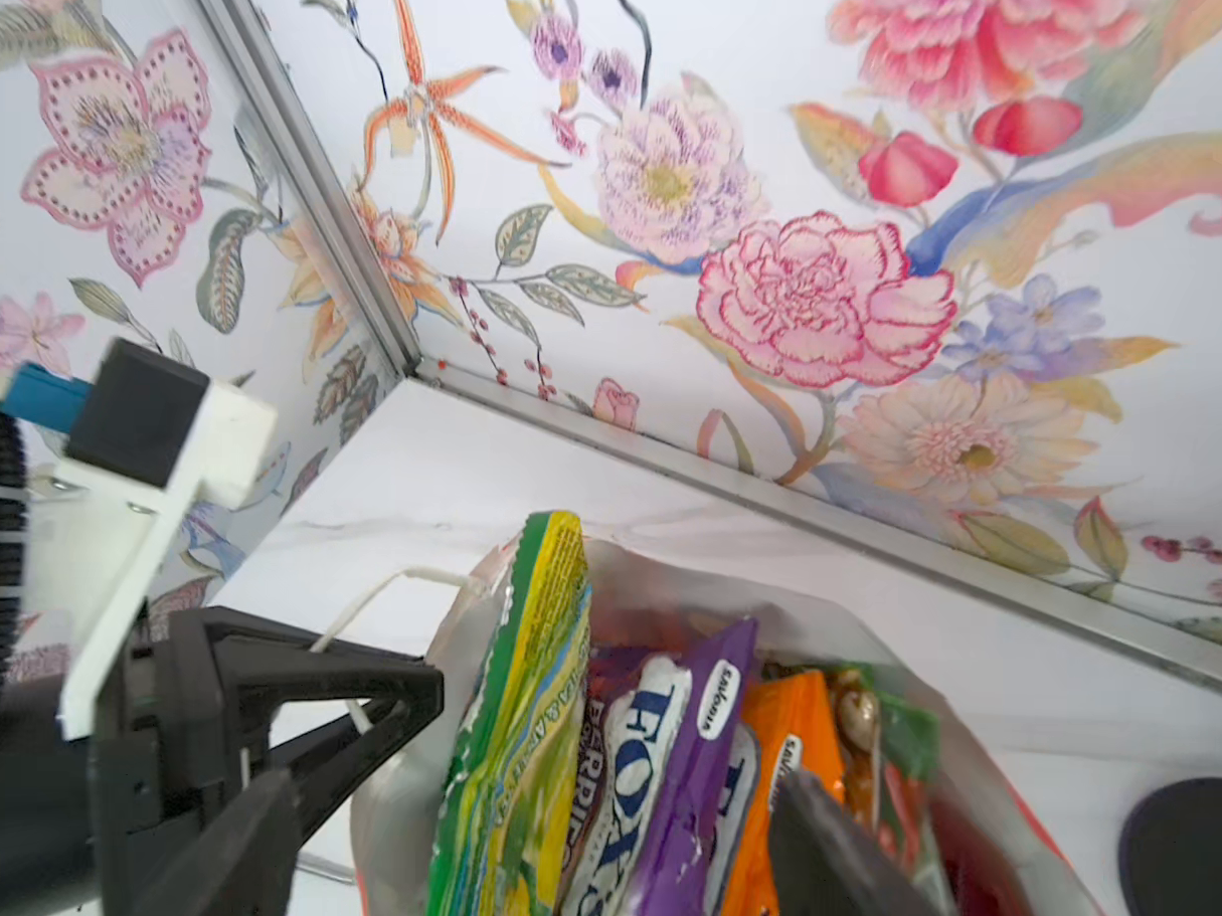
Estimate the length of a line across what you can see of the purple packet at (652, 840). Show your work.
Actual size ≈ 3.9 cm
Edges: (587, 827), (715, 853)
Apparent size = √((715 − 587)² + (853 − 827)²) = 131 px
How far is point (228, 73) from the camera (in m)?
0.559
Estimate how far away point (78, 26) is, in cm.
47.1
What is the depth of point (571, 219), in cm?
50.2
